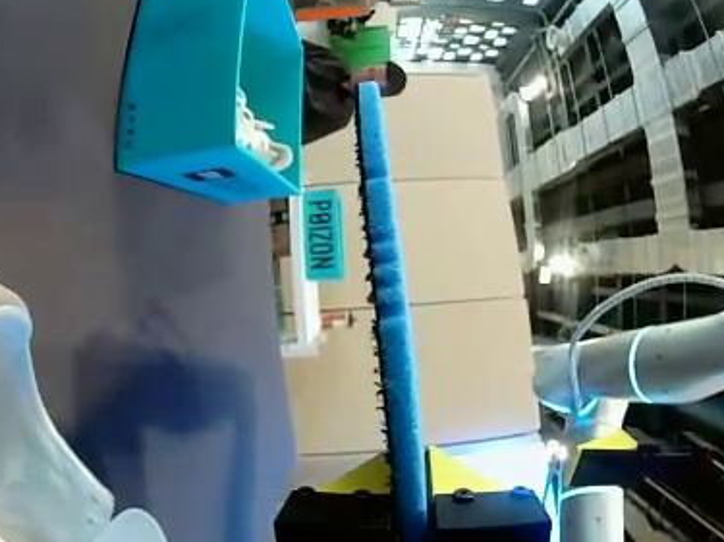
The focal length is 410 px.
Between pixel (x=723, y=253) and pixel (x=134, y=429), what's closest to the camera?
pixel (x=134, y=429)
how far pixel (x=153, y=406) from pixel (x=674, y=89)
532.4 centimetres
From the viewpoint of this shot, is pixel (x=674, y=89) under 700 centimetres away? Yes or no?
yes
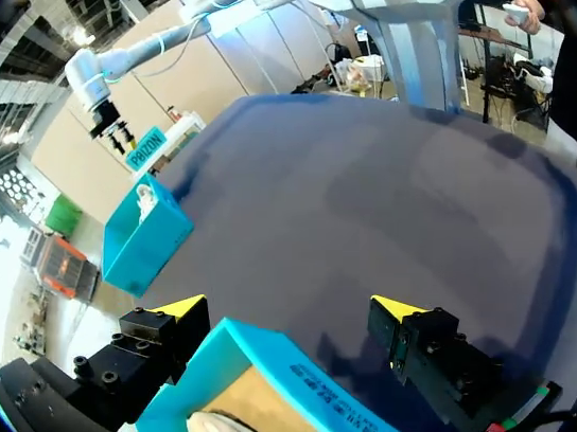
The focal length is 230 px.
Between pixel (x=277, y=64) and pixel (x=372, y=357), what's closest to the camera?
pixel (x=372, y=357)
how far pixel (x=414, y=300) from pixel (x=426, y=118)
44.7 centimetres
From the viewpoint of this shot, is pixel (x=426, y=118) under 100 centimetres away? Yes or no?
yes
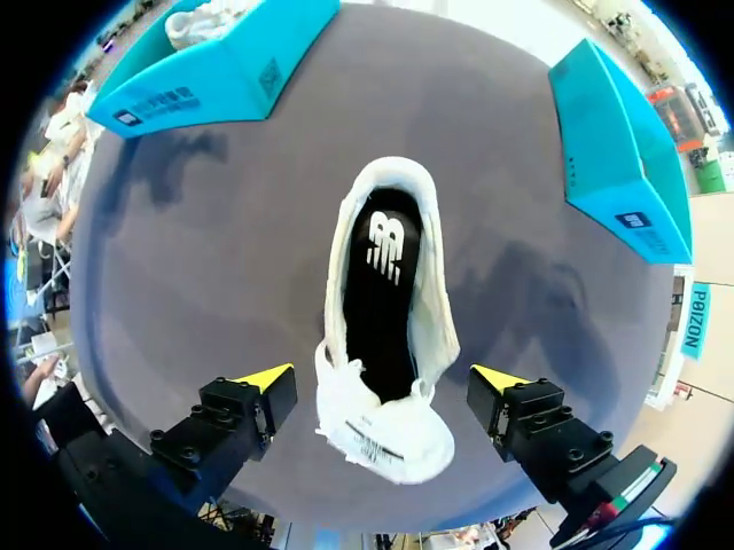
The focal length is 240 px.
Between the black insole located at (x=379, y=280) and pixel (x=497, y=346), what's closest to the camera?
the black insole located at (x=379, y=280)
how far pixel (x=195, y=224) from the black insole located at (x=379, y=280)
23.4 centimetres
From the viewpoint of this shot, is pixel (x=346, y=215) under 6.3 centimetres away? Yes or no?
no
